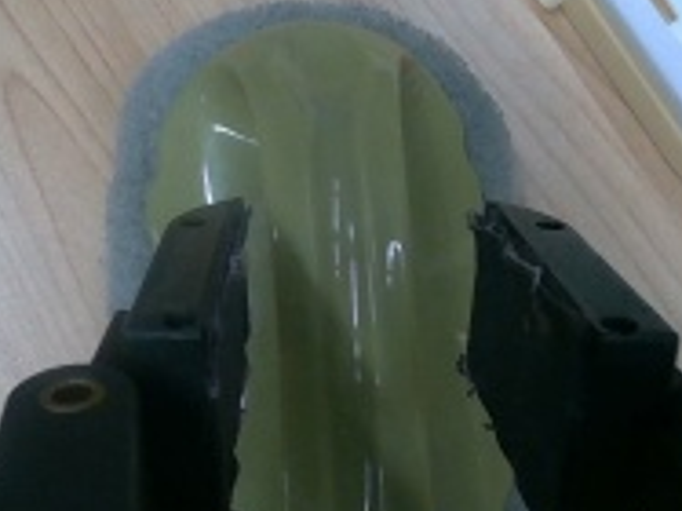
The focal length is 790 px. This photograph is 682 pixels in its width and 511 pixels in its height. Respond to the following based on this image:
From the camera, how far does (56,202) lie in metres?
0.17

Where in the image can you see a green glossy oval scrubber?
[330, 140]

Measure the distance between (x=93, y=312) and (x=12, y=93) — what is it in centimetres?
5.1

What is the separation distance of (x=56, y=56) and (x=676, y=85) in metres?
0.13

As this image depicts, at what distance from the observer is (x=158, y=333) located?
73mm

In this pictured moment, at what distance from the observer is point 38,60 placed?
0.17 metres

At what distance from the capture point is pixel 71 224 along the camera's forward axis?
165mm

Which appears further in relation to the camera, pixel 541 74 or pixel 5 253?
pixel 541 74

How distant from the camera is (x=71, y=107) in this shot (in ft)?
0.55

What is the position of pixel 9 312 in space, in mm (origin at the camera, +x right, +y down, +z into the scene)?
(-70, 12, 161)

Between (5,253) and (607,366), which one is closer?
(607,366)

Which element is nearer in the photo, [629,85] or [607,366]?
[607,366]

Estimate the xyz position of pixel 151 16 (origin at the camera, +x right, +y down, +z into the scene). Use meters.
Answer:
(-0.043, -0.053, 0.173)

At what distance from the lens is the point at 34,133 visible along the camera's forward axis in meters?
0.17

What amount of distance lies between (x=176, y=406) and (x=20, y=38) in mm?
126

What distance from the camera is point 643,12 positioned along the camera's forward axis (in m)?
0.17

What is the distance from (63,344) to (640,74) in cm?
13.6

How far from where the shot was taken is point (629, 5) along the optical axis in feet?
0.56
